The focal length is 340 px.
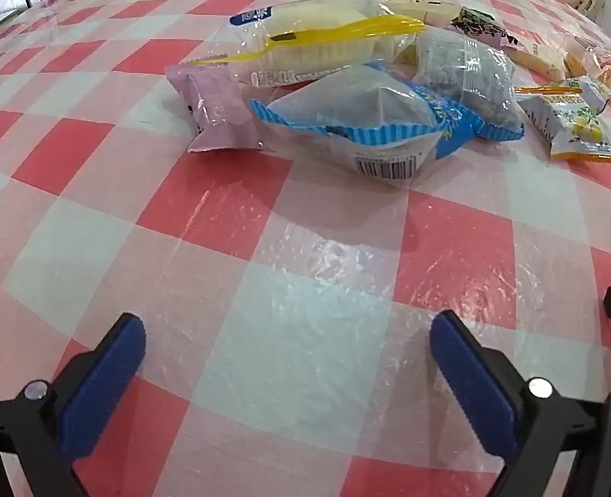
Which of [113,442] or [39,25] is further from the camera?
[39,25]

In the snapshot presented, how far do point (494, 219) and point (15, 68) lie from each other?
453 millimetres

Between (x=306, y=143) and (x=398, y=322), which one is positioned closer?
(x=398, y=322)

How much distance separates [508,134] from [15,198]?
0.285 m

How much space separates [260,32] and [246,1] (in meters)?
0.223

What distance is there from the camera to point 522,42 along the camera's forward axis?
0.773 feet

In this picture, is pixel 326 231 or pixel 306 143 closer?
pixel 326 231

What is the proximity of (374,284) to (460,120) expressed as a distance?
0.298 ft

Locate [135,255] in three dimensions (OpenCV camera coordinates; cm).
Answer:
(-7.0, 0.4, 13.0)

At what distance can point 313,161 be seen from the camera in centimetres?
16.1

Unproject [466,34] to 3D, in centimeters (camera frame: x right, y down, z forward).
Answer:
(14.1, -17.8, 22.9)

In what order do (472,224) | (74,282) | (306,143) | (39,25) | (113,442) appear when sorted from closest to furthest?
1. (113,442)
2. (74,282)
3. (472,224)
4. (306,143)
5. (39,25)

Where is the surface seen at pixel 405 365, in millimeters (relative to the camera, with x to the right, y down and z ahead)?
(35, 41, 113)

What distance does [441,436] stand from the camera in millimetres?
99

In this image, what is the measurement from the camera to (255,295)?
0.125m

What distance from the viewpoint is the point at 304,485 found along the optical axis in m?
0.091

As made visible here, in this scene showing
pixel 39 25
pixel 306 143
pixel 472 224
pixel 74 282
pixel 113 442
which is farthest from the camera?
pixel 39 25

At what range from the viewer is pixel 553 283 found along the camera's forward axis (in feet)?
0.425

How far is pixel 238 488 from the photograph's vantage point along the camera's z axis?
8.9 centimetres

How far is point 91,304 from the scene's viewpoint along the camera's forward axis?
0.386 ft

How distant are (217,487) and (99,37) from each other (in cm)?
37.4

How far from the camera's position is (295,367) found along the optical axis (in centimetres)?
11.2

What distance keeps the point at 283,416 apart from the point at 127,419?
5.4 cm
